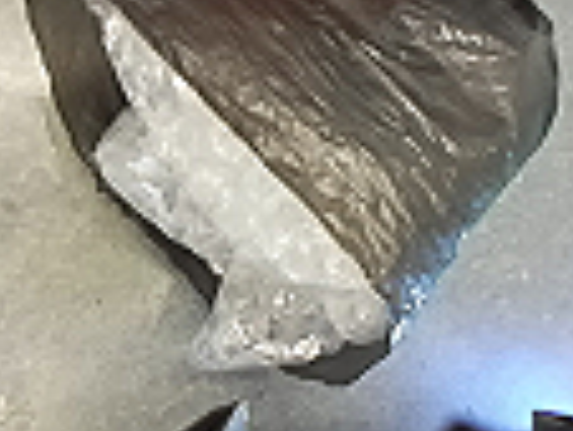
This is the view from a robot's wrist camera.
1. Of the surface at (565, 403) and the bag at (352, 124), which one is farther from the camera?
The surface at (565, 403)
2. Report the depth value at the pale liner at (261, 245). Use millimetres.
235mm
3. For the surface at (474, 261) and the surface at (504, 27), how much farther from the camera is the first, in millimetres?
272mm
